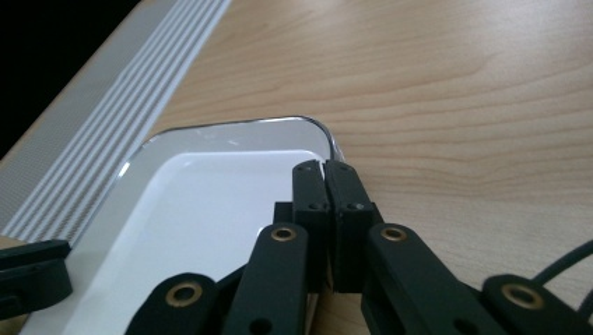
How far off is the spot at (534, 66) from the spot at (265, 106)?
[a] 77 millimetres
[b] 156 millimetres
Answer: [b]
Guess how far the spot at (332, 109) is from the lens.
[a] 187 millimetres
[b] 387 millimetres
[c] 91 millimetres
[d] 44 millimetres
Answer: [a]
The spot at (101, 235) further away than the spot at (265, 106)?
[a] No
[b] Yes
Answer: [a]
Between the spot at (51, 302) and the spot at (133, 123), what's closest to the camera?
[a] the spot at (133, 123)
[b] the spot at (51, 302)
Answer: [b]
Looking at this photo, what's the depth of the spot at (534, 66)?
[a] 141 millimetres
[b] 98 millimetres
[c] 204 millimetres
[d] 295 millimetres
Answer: [a]
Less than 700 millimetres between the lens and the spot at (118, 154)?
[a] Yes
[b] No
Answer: [a]
